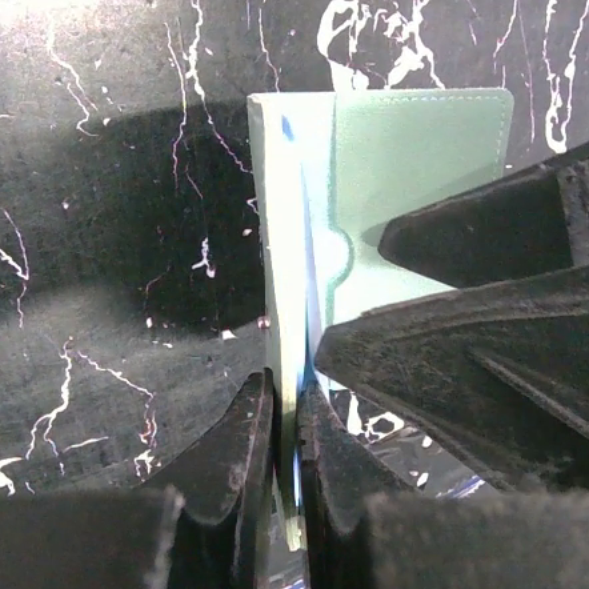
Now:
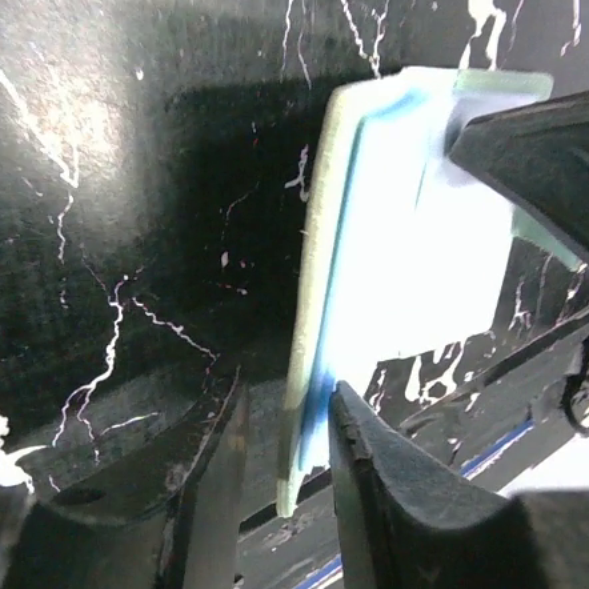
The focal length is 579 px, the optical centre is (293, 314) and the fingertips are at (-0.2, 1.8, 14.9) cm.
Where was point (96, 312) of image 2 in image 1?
[51, 362]
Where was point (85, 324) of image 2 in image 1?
[43, 370]
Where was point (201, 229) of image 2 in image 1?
[126, 302]
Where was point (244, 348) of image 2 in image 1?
[176, 387]
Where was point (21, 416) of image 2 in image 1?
[1, 435]
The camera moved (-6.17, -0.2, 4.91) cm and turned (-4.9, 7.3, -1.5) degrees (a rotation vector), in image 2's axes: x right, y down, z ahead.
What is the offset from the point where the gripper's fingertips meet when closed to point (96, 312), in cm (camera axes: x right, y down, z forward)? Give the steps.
Match in image 1: (51, 362)
Lens distortion: small
Corrected for the turn = (51, 362) rotated by (4.9, -7.3, 1.5) degrees = (-41, 306)
Shift in x = -41 − 96 = -137 px
Pixels from centre = -41 − 293 = -334 px
Depth = (focal length × move right − pixels from centre × move ahead) / shift = (579 × (-6.17) − (-334) × 4.91) / (-137) = (-3572.43 − (-1639.94)) / (-137) = -1932.49 / (-137) = 14.1 cm
Right of the camera = (x − centre x) × depth / focal length = (96 − 293) × 14.1 / 579 = -4.8 cm
Down from the camera = (y − centre y) × depth / focal length = (312 − 314) × 14.1 / 579 = 0.0 cm
Offset = (right, down, depth) − fingertips = (-4.8, 0.0, 14.1) − (-0.2, 1.8, 14.9) = (-4.6, -1.8, -0.8) cm
Between the fingers? no
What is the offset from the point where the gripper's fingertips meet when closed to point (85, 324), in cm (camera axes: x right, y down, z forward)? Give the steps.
Match in image 1: (43, 370)
Lens distortion: small
Corrected for the turn = (43, 370) rotated by (4.9, -7.3, 1.5) degrees = (-50, 314)
Shift in x = -50 − 85 = -135 px
Pixels from centre = -50 − 293 = -343 px
Depth = (focal length × move right − pixels from centre × move ahead) / shift = (579 × (-6.17) − (-343) × 4.91) / (-135) = (-3572.43 − (-1684.13)) / (-135) = -1888.3 / (-135) = 14.0 cm
Right of the camera = (x − centre x) × depth / focal length = (85 − 293) × 14.0 / 579 = -5.0 cm
Down from the camera = (y − centre y) × depth / focal length = (324 − 314) × 14.0 / 579 = 0.2 cm
Offset = (right, down, depth) − fingertips = (-5.0, 0.2, 14.0) − (-0.2, 1.8, 14.9) = (-4.8, -1.6, -0.9) cm
Between the fingers? maybe
